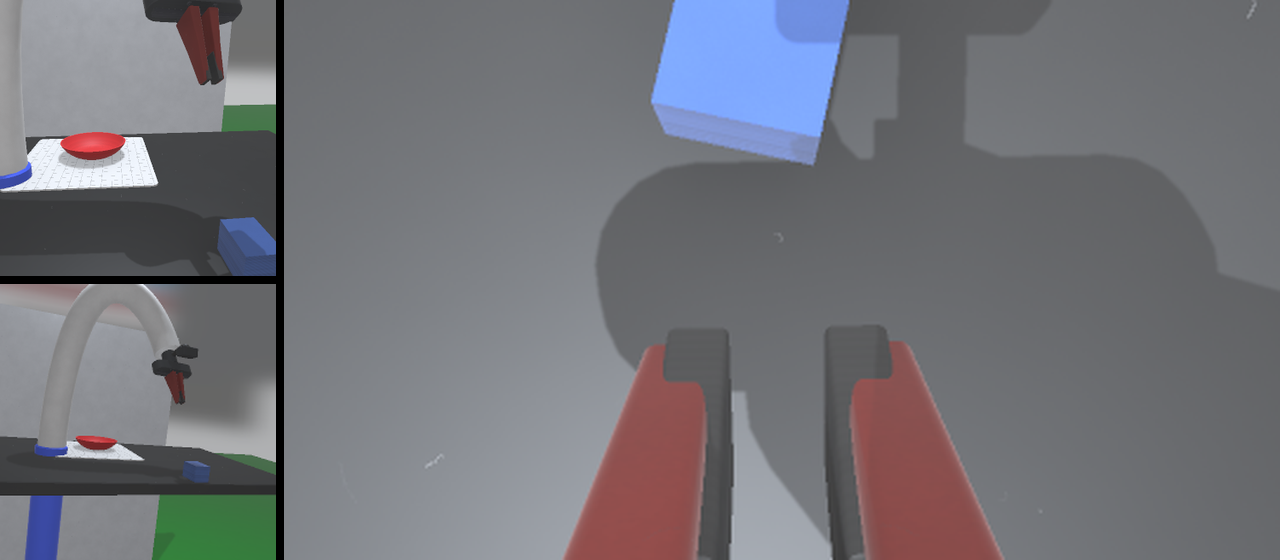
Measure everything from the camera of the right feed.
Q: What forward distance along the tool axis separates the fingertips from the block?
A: 166 millimetres
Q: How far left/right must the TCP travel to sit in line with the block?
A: left by 2 millimetres
